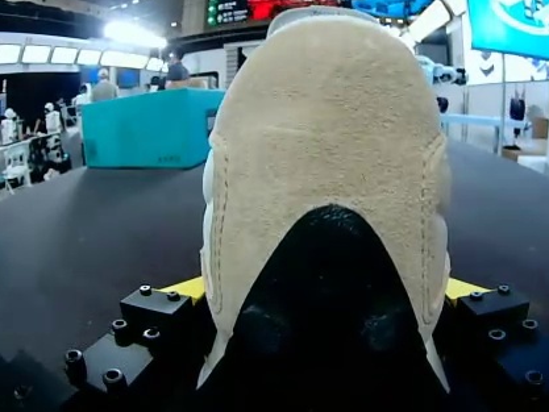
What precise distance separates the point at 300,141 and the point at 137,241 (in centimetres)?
20.8

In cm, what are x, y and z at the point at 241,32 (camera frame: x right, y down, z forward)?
(-100.0, -425.1, 596.7)

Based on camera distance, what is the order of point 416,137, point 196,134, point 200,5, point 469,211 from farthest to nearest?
1. point 200,5
2. point 196,134
3. point 469,211
4. point 416,137

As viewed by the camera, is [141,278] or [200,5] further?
[200,5]

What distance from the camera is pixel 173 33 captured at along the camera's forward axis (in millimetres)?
5889

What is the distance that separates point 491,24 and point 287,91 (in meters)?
1.556

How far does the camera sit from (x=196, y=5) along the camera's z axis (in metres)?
5.569

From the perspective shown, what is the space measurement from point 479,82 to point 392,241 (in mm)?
4891

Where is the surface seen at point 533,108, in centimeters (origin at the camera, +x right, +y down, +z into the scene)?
(299.9, -106.3, 204.4)

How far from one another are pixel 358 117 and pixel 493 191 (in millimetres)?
337

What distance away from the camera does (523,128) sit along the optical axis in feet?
5.727

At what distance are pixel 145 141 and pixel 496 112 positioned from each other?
14.283 ft

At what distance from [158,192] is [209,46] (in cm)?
735.8

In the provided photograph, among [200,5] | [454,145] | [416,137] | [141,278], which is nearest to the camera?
[416,137]

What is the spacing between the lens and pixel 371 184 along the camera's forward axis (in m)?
0.068

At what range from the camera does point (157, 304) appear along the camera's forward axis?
8.2 cm

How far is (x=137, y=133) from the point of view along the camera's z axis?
473 millimetres

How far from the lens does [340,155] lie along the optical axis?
69 mm

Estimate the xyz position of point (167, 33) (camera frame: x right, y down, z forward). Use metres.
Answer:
(-2.993, -4.249, 5.843)

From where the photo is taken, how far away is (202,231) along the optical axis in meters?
0.245

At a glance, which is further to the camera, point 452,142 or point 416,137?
point 452,142

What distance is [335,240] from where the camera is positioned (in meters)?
0.066

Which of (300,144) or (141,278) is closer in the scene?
(300,144)
